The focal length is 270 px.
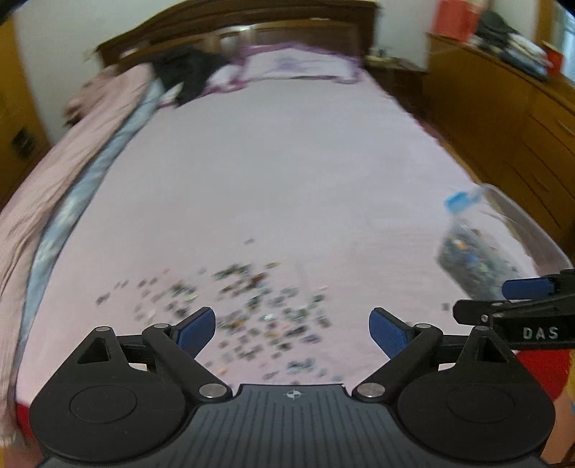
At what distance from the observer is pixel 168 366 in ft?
0.224

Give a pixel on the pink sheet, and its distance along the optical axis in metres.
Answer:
(288, 162), 0.731 metres

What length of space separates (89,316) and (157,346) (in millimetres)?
538

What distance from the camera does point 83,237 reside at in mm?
598

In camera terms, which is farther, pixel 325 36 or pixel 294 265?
pixel 325 36

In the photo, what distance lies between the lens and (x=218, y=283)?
1.574 ft

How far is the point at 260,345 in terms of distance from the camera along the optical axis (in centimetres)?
40.2

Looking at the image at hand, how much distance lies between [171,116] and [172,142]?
34.1cm

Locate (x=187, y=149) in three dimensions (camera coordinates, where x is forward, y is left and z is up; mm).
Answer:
(838, 370, 335)

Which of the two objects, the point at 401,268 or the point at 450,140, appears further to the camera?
the point at 450,140

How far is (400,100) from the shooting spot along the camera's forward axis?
60.33 inches

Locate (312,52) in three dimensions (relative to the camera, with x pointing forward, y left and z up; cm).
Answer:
(140.7, -11.7, 125.0)

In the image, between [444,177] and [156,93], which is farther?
[156,93]

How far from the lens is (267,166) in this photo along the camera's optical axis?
2.375 feet

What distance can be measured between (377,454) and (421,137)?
3.364 feet

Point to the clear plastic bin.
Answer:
(478,252)

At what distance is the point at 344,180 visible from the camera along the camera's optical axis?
66.8cm

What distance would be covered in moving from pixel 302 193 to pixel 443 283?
379 mm

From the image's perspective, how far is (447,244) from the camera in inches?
18.34
